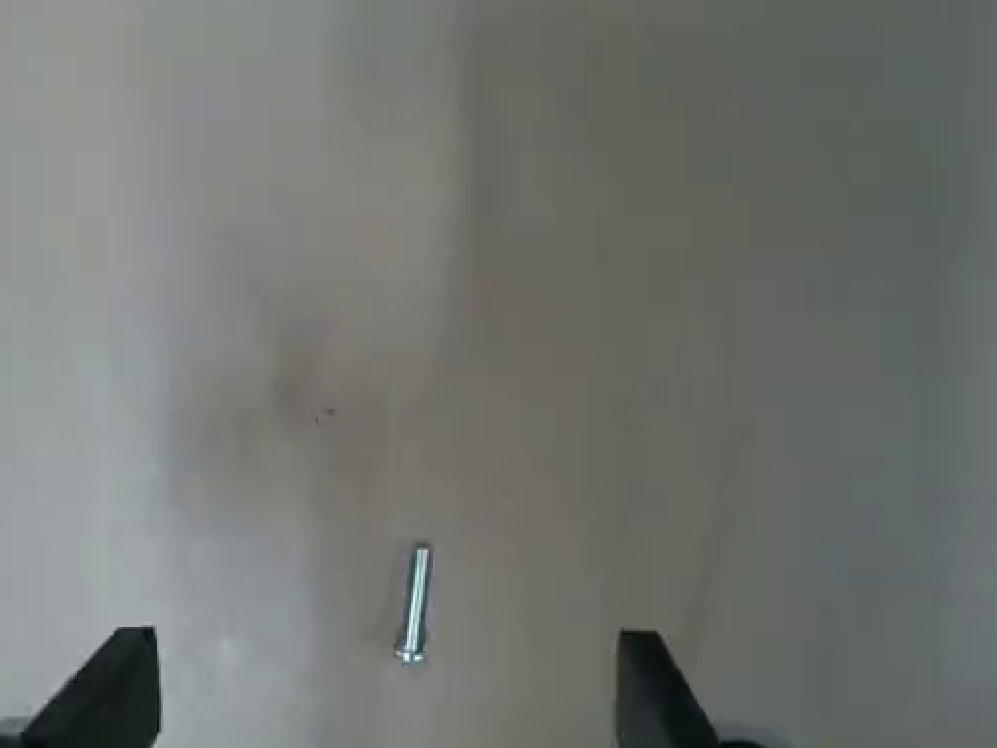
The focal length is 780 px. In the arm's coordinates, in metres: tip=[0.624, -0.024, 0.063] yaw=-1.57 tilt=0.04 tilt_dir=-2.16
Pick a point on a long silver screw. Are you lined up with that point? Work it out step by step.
Long silver screw: pixel (411, 648)
Spot straight below the gripper: (400, 531)
Offset right in the image ≈ 0.003 m
Offset up in the image ≈ -0.035 m
Image right, in the arm's axes = (cos(yaw), sin(yaw)) = (cos(-1.57), sin(-1.57)) = (0.001, -1.000)
Image up, in the arm's axes = (-sin(yaw), cos(yaw)) = (1.000, 0.001)
Move = offset right · image right + offset up · image up = 0.003 · (0.001, -1.000) + (-0.035) · (1.000, 0.001) = (-0.035, -0.003) m
Goal = tip + move = (0.624, -0.024) + (-0.035, -0.003) = (0.589, -0.027) m
Length of the move = √((-0.035)² + (-0.003)²) = 0.035 m
Lined up (within 0.02 m)? 0.035 ≥ 0.02, so no
